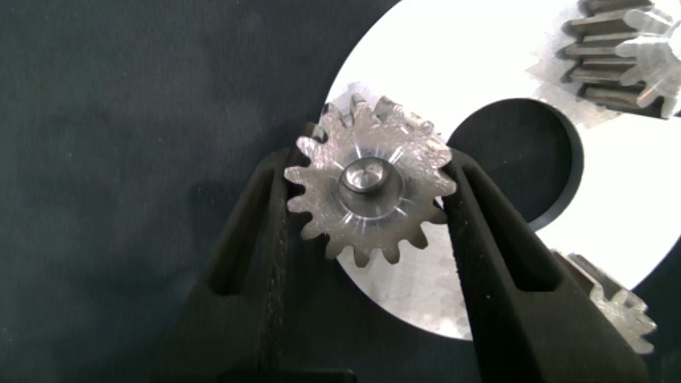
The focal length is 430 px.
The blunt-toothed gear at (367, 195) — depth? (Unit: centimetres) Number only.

10.7

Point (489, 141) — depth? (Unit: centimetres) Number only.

15.3

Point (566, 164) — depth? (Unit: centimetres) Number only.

15.5

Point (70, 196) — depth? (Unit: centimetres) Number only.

15.9

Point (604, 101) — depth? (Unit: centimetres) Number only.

13.2

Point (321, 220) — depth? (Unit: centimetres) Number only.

10.6

